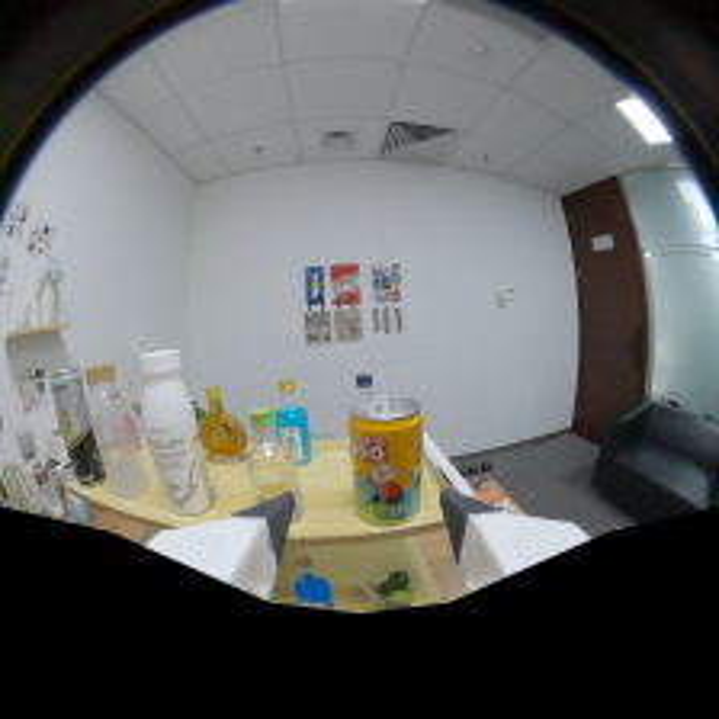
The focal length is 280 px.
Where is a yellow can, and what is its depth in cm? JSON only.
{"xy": [386, 460], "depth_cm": 18.2}
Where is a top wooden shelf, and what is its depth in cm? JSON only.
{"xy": [329, 511], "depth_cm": 21.6}
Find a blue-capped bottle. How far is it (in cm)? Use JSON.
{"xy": [290, 431], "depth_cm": 29.2}
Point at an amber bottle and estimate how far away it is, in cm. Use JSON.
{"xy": [223, 428], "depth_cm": 29.9}
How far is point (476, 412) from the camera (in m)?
2.19
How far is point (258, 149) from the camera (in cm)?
149.3
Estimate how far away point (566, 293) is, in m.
2.14
